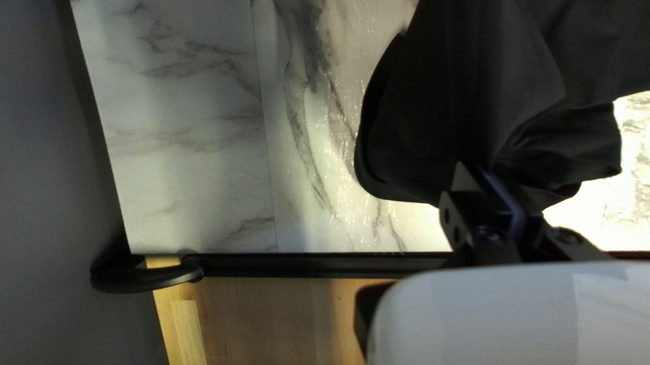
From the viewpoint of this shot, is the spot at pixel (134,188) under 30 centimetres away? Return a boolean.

false

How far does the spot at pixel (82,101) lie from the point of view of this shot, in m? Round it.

0.34 metres

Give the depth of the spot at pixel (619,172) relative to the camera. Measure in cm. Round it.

27 centimetres

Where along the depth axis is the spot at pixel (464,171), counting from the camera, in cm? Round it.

14 centimetres

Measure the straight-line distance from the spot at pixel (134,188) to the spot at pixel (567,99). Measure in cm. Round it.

39 centimetres

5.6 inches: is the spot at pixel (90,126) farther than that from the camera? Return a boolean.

true

